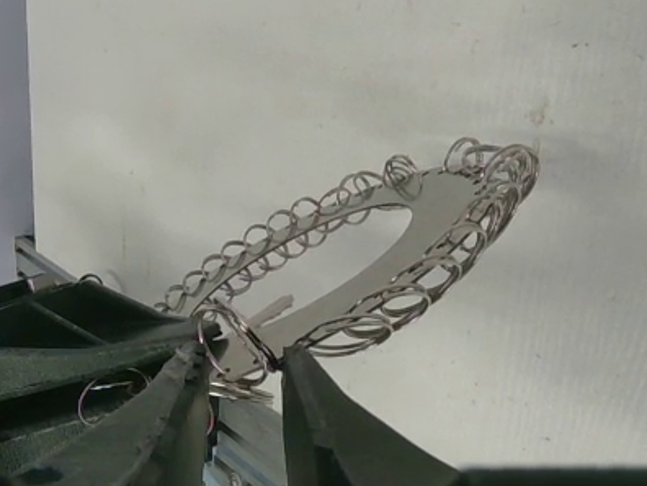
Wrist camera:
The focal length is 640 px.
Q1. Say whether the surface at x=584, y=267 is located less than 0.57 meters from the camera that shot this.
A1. yes

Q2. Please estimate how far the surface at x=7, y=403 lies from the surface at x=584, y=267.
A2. 0.218 meters

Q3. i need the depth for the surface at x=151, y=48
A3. 0.465 meters

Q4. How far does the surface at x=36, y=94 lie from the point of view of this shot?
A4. 0.628 meters

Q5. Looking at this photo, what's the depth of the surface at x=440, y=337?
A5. 0.314 meters

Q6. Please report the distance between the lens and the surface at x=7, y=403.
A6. 0.183 meters

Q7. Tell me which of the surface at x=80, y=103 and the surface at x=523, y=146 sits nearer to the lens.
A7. the surface at x=523, y=146

